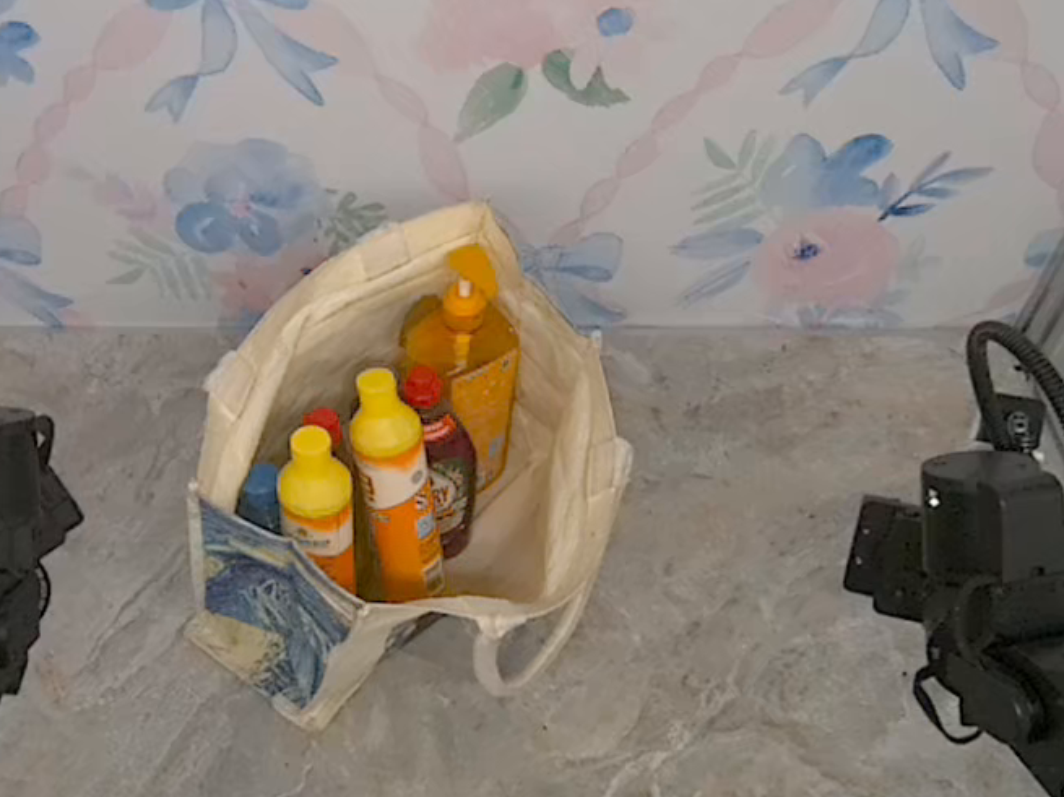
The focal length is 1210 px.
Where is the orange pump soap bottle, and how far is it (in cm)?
(471, 348), 100.0 cm
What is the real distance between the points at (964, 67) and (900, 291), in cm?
25.6
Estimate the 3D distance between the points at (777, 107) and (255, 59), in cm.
46.0
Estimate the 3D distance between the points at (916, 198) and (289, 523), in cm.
70.7
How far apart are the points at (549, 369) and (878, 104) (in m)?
0.393
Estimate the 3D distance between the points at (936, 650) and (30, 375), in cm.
87.3
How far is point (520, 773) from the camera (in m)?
0.941
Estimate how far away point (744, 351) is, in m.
1.235
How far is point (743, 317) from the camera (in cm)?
126.4
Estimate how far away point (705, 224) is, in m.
1.179
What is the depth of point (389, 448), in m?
0.901
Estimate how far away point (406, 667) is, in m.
0.996
